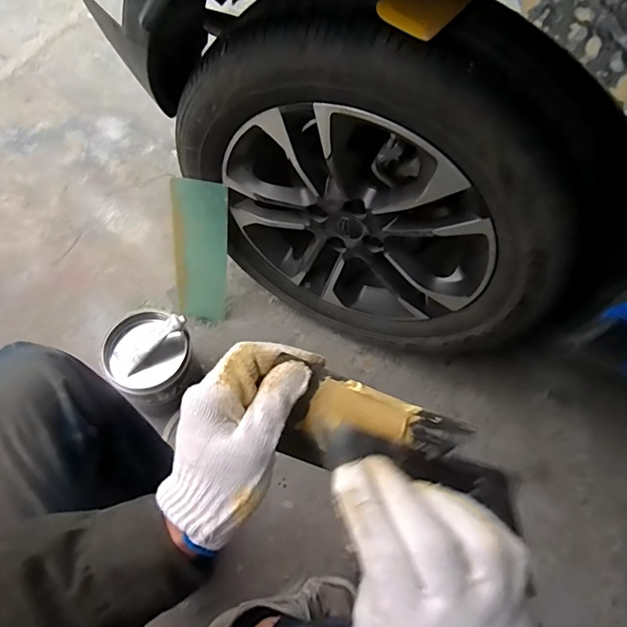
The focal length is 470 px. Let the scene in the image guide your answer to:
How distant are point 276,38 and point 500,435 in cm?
78.3

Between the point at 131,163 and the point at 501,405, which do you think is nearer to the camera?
the point at 501,405

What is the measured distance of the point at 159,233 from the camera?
3.420ft

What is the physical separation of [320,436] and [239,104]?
0.47 meters

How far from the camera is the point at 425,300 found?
802 millimetres

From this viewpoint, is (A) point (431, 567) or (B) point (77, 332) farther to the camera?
(B) point (77, 332)

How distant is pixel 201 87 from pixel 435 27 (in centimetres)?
30.2

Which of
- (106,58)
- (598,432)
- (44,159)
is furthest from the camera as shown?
(106,58)

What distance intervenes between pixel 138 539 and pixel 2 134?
1239mm

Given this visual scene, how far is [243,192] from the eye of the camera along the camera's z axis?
767 millimetres

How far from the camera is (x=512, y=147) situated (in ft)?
1.62

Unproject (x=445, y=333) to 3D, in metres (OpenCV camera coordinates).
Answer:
(0.210, 0.031, 0.808)

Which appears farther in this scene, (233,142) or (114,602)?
(233,142)

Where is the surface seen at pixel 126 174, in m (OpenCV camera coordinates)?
(-0.470, -0.347, 1.118)

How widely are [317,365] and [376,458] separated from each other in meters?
0.07

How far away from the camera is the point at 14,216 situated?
3.386ft

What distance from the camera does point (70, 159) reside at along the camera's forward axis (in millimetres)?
1119

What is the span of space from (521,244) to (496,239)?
0.04m

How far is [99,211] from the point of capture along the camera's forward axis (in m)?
1.06

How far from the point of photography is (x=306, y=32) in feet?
1.59

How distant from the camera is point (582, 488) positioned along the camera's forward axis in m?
0.90

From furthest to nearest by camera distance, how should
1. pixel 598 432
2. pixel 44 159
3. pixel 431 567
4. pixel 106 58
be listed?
pixel 106 58 > pixel 44 159 > pixel 598 432 > pixel 431 567

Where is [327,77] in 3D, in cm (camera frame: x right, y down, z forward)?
(1.2, -25.1, 49.2)
